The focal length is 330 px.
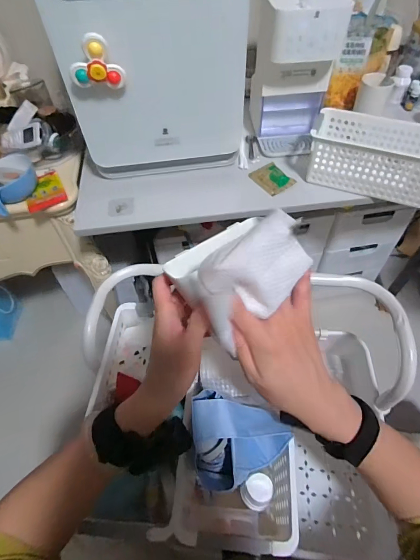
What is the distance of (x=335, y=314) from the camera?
1.183m

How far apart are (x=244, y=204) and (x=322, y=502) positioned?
0.553 metres

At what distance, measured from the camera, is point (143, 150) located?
2.310 feet

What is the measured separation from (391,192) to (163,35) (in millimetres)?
536

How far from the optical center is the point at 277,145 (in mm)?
823

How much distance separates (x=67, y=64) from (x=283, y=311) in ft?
1.822

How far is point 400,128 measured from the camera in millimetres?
696

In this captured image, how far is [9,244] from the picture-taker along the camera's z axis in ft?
2.814

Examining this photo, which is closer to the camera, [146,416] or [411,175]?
[146,416]

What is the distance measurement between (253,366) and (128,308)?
0.884 ft

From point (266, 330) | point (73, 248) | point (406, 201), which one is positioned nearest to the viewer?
point (266, 330)

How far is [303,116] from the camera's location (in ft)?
2.815

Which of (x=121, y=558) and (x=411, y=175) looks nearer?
(x=121, y=558)

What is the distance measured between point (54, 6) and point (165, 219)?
388 mm

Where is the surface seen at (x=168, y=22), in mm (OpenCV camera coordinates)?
(-69, -432, 547)

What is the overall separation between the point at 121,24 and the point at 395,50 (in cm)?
75.8

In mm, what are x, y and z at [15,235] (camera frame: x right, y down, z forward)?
(-503, -115, 844)

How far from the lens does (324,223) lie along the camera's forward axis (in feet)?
3.413

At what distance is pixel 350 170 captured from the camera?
0.691 meters

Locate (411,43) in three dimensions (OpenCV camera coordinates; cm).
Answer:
(54.2, -63.8, 87.9)

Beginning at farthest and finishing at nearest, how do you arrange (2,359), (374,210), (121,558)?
(2,359) > (374,210) > (121,558)

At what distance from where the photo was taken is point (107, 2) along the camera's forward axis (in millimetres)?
510

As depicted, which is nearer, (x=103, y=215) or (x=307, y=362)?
(x=307, y=362)
